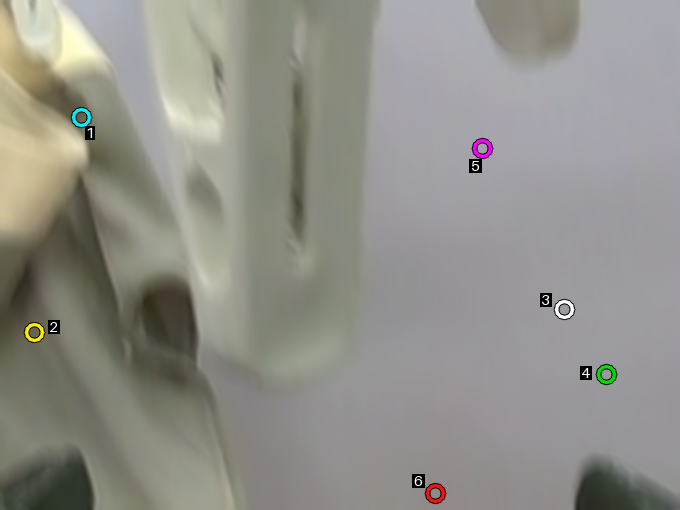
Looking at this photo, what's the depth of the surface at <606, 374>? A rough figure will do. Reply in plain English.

41 centimetres, roughly.

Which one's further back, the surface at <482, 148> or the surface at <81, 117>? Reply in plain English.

My answer is the surface at <482, 148>.

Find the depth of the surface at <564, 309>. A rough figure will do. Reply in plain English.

Around 41 centimetres.

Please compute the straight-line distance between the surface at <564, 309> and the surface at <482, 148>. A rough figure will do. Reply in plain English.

Approximately 7 centimetres.

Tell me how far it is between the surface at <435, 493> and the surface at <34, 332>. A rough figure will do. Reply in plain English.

Best guess: 21 centimetres.

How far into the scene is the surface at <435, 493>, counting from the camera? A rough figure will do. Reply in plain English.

Maybe 47 centimetres.

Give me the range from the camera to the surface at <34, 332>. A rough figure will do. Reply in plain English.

The surface at <34, 332> sits about 36 centimetres away.

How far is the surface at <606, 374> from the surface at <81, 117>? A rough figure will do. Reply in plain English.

Looks like 23 centimetres.

